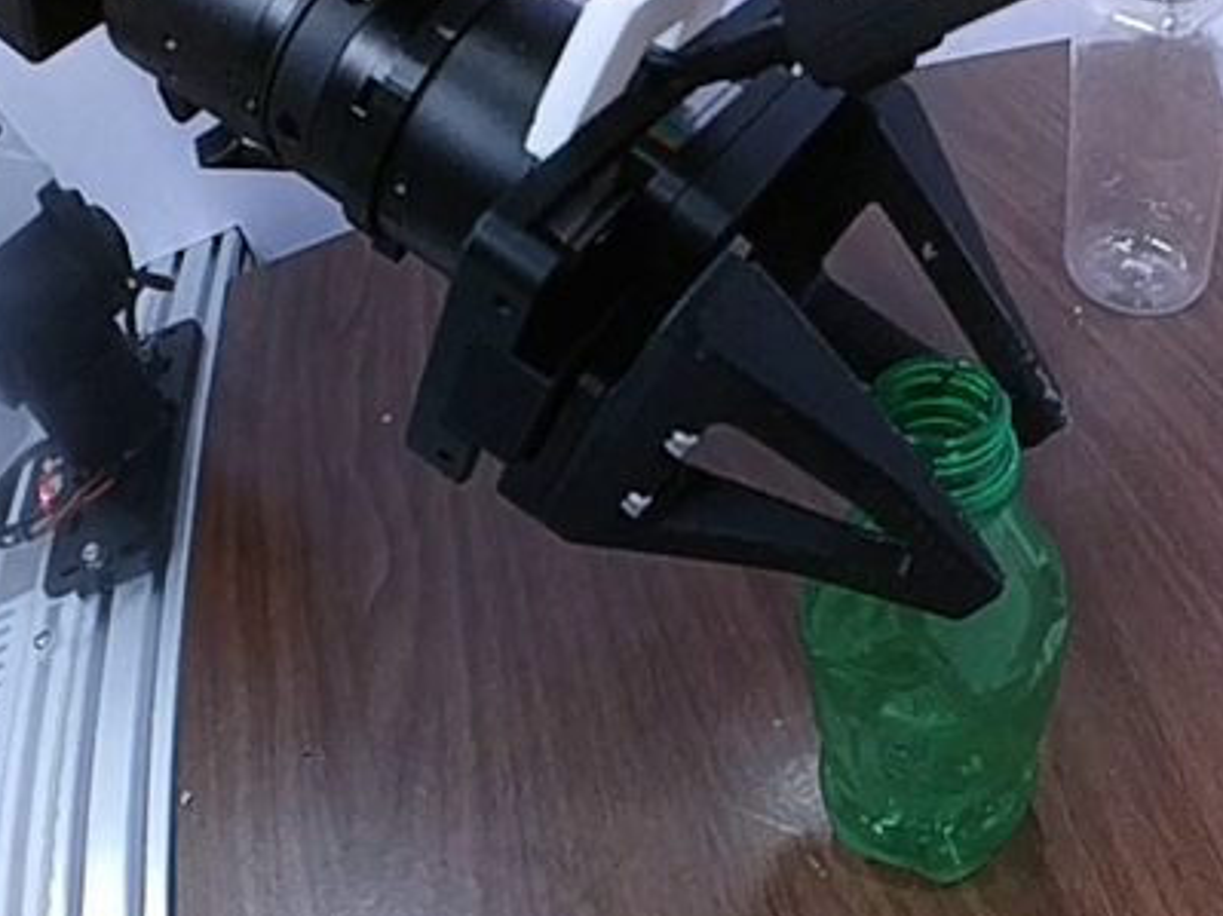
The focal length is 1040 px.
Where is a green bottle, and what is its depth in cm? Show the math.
Location: (930, 703)
Opposite edges: (806, 591), (1063, 647)
Apparent span = √((1063 - 806)² + (647 - 591)²) = 263 px
Actual span ≈ 5.7 cm
Distance = focal length × actual span / apparent span = 1040 × 5.7 / 263 = 22.5 cm
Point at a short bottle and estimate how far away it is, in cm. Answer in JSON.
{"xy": [1154, 50], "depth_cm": 32.3}
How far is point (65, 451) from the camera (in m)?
0.450
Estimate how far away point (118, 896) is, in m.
0.327
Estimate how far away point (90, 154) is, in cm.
56.0
